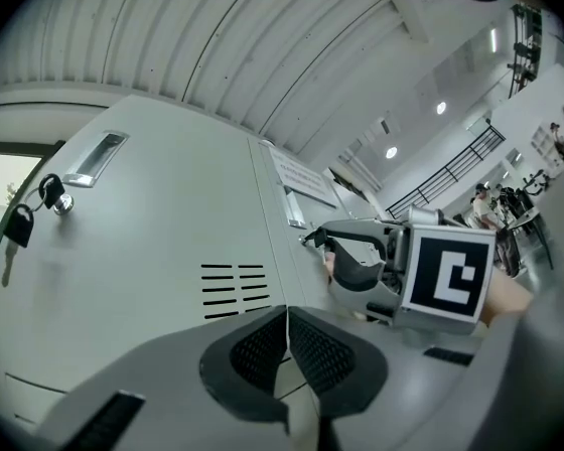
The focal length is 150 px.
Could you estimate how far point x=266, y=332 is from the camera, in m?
0.079 m
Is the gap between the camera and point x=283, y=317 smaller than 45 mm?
no
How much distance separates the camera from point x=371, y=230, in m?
0.155 m
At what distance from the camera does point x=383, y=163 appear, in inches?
190.7 in
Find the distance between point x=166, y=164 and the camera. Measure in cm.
16.1 cm
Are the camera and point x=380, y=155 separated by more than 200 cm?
yes
